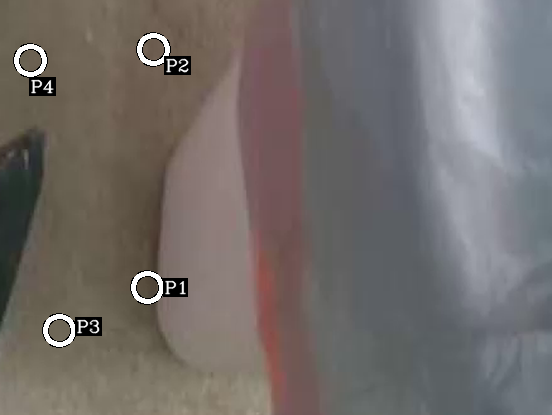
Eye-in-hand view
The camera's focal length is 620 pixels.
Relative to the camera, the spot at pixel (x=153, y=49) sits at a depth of 14.5in.
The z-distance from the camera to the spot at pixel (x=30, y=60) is 13.3in.
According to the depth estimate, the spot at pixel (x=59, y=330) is 12.8in from the camera.
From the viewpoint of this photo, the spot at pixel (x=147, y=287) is 13.7in away.
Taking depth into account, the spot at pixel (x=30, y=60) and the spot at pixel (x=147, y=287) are 4.6in apart.
